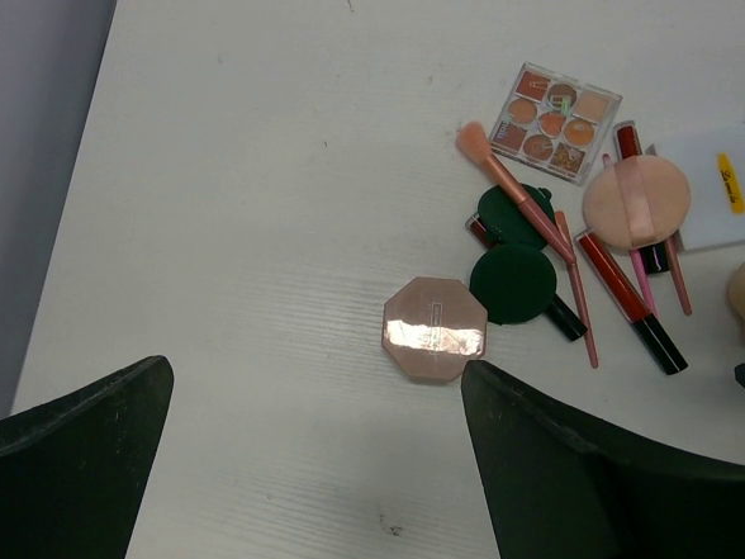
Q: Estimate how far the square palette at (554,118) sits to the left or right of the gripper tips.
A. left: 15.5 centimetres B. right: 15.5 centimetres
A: B
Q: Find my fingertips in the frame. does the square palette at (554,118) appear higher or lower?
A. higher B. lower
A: A
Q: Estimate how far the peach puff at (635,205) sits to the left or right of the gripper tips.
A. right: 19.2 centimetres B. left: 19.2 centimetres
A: A
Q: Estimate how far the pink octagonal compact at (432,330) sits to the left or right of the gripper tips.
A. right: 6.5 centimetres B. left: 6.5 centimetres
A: A
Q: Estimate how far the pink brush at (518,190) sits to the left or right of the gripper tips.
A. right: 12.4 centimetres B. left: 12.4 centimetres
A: A
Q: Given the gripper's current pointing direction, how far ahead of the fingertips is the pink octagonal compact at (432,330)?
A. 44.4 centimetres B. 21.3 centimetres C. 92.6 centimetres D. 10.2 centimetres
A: D
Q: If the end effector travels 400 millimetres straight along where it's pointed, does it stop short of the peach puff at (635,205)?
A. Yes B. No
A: B
